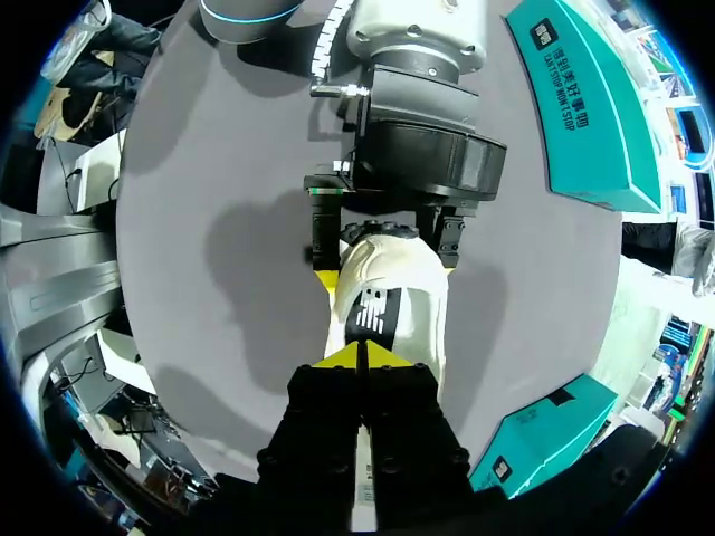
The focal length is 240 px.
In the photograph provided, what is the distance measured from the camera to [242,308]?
22.9 centimetres

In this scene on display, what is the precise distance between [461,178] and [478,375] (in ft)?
1.009

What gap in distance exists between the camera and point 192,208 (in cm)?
20.7

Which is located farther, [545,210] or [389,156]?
[545,210]

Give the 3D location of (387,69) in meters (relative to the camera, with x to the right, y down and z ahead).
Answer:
(0.013, -0.101, 0.098)

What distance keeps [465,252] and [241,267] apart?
0.243 meters

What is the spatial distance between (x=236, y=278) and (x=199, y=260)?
5.0cm

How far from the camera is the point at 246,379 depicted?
0.787ft

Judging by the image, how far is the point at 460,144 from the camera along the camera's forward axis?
0.077 m

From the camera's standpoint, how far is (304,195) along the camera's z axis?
0.728ft

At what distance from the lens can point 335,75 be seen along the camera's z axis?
0.674 ft

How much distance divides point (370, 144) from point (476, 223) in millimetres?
193

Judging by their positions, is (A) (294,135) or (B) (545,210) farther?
(B) (545,210)

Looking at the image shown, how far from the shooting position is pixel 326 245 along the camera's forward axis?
17.3cm

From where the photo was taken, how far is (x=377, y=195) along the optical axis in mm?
230

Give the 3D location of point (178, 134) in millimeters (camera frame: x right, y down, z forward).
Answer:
(-221, -147, 190)

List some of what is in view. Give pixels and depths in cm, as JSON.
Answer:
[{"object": "shoe", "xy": [385, 296], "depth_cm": 20.3}, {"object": "dark insole", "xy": [374, 315], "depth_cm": 20.4}]

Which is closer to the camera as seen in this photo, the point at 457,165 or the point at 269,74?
the point at 457,165
